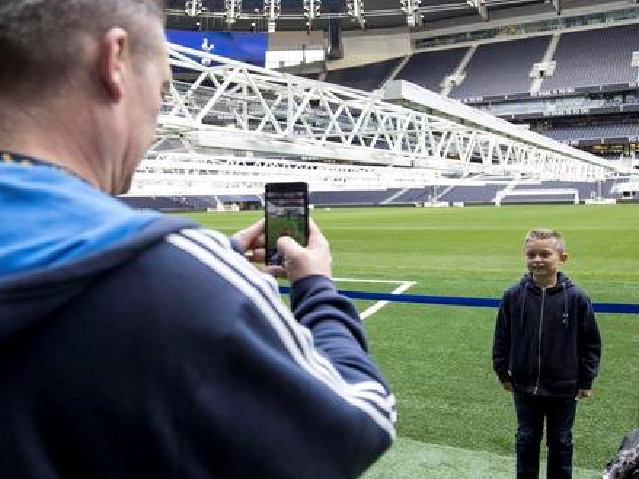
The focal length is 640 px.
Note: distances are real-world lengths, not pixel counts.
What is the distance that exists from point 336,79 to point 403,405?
185 ft

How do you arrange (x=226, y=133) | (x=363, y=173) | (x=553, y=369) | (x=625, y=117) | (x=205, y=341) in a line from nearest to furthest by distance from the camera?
(x=205, y=341)
(x=553, y=369)
(x=226, y=133)
(x=363, y=173)
(x=625, y=117)

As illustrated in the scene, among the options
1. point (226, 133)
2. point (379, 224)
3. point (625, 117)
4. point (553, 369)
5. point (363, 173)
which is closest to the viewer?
point (553, 369)

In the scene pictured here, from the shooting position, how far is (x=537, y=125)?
5420cm

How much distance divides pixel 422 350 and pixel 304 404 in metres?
5.85

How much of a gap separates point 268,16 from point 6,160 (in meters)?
52.9

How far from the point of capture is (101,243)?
2.37ft

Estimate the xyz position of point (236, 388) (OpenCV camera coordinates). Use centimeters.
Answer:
(-10, 18, 77)

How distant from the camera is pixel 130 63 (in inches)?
36.2

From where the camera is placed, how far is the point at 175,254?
762 millimetres

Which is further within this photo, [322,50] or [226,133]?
[322,50]

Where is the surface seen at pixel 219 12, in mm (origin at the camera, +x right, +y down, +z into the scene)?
(-7874, -17788, 49332)

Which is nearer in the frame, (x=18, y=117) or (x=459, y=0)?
(x=18, y=117)

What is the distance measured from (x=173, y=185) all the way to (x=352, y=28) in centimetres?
4194

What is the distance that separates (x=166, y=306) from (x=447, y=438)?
3942mm

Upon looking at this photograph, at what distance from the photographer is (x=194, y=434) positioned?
78 centimetres

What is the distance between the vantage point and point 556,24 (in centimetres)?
5481

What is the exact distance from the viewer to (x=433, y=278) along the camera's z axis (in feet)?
36.2

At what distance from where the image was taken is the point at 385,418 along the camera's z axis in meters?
0.95

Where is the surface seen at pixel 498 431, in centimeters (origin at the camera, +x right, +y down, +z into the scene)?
(122, 132, 448)

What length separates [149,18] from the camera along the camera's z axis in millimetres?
948

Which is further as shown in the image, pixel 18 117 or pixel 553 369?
pixel 553 369

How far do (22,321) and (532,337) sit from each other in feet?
10.8
